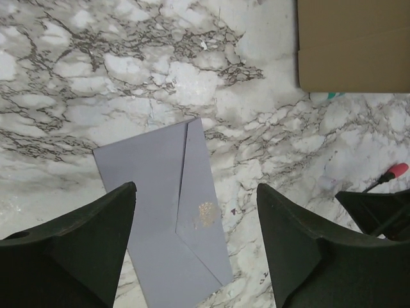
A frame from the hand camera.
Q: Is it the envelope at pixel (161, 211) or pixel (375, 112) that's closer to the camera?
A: The envelope at pixel (161, 211).
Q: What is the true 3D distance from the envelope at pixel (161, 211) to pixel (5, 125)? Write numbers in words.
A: Fifteen centimetres.
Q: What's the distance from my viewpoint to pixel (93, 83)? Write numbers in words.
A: Twenty-one centimetres.
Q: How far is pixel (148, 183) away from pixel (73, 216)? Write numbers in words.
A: Sixteen centimetres.
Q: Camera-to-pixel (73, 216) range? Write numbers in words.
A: Nine centimetres.
